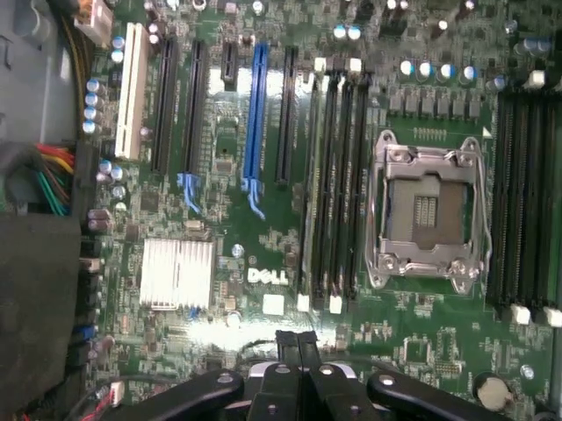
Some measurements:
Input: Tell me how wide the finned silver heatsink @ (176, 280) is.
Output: around 4.6 centimetres
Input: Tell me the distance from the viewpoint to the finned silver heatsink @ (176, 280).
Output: around 22.3 centimetres
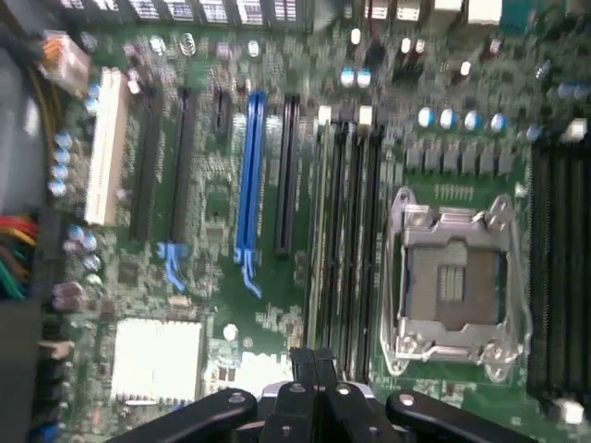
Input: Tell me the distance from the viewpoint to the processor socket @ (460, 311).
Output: around 19.9 centimetres
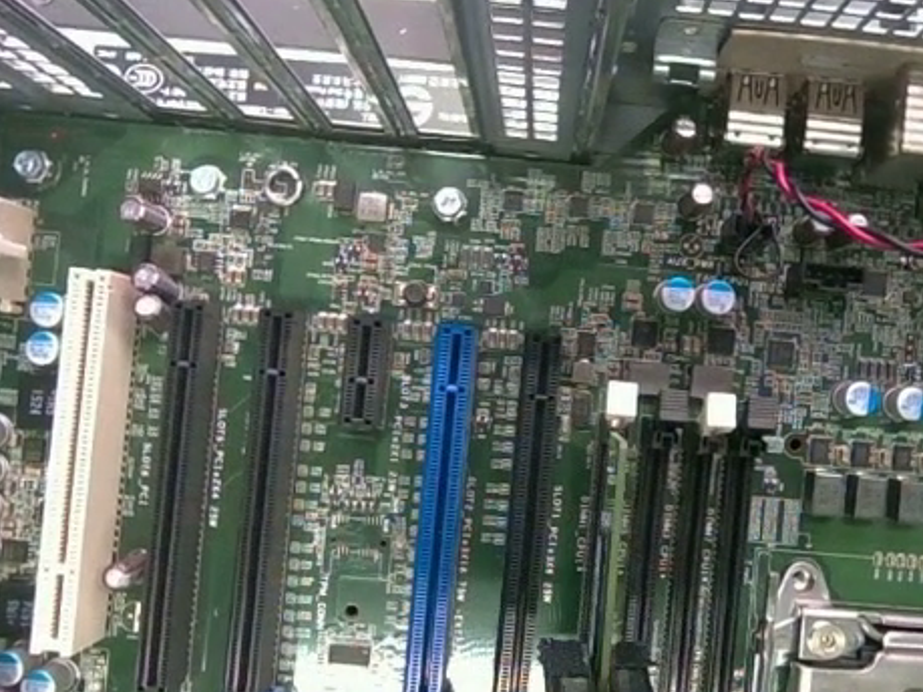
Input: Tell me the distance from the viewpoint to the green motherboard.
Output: around 19.1 centimetres
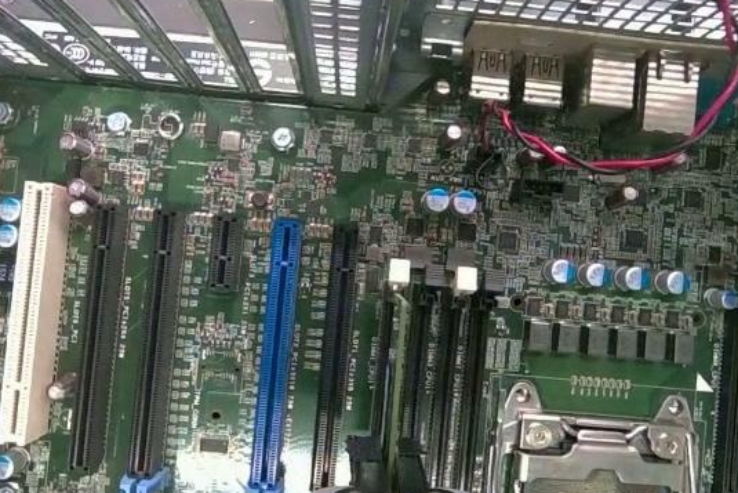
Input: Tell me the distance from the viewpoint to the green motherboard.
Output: around 19.2 centimetres
